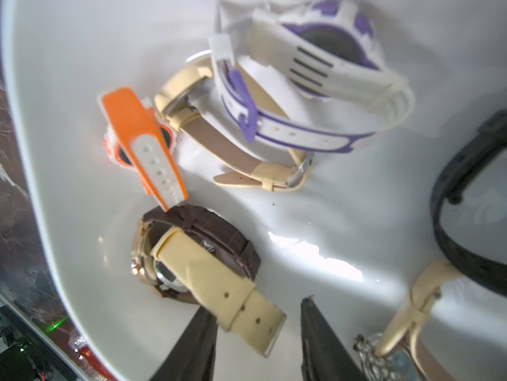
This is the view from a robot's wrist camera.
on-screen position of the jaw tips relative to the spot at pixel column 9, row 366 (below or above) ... above
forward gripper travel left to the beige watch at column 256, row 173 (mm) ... 32
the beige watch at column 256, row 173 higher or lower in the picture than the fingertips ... higher
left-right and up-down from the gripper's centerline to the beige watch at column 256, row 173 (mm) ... left by 1 and up by 47
